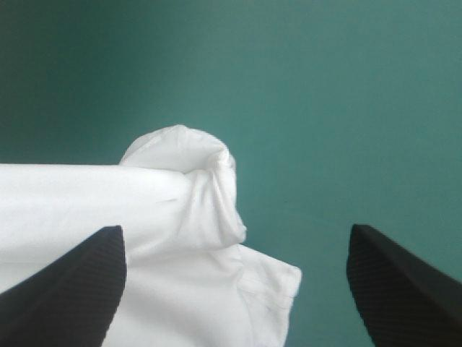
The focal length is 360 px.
Query: Given the gripper's current pointing direction, how far ahead of the fingertips is the T-shirt at column 181, row 196? Say it as you would aloud.
Result: Three inches.
Query: Does reaching the T-shirt at column 181, row 196 mean moving the hand left or right?
Result: Left.
